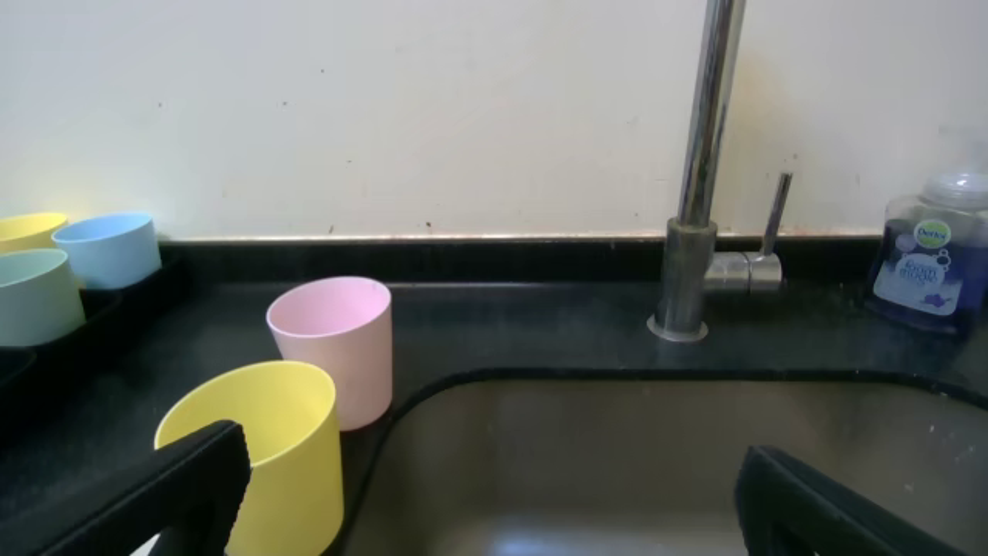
A point further along the ray from the faucet @ 701,271 past the pink cup @ 328,315 lies on which side of the pink cup @ 328,315, right or left?
(a) left (b) right
a

If the gripper were lined up over the faucet @ 701,271 but meant to reach the pink cup @ 328,315, which way should it shift in the image, left or right?
(a) right (b) left
b

